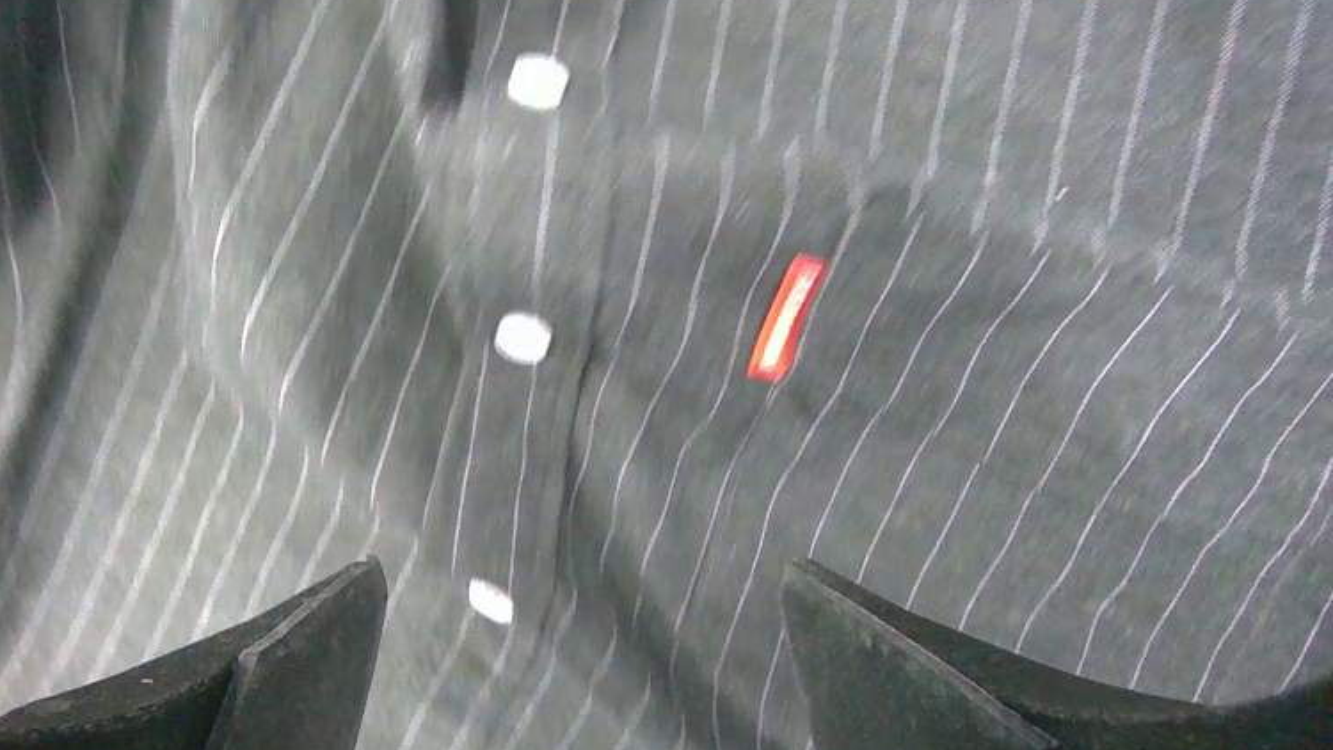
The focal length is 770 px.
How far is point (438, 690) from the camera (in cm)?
19.2
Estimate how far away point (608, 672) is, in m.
0.174
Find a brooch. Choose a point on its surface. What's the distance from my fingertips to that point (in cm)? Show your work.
Where the fingertips would meet: pixel (580, 573), depth ≈ 14.6 cm
Brooch: pixel (786, 317), depth ≈ 16.0 cm
Ahead = object depth − fingertip depth = 16.0 − 14.6 = 1.4 cm
Right of the fingertips ≈ 4.2 cm
Down from the fingertips ≈ -5.0 cm
Total distance = √(ahead² + right² + down²) = √(1.4² + 4.2² + (-5.0)²) = 6.7 cm
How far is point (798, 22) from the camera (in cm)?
15.4
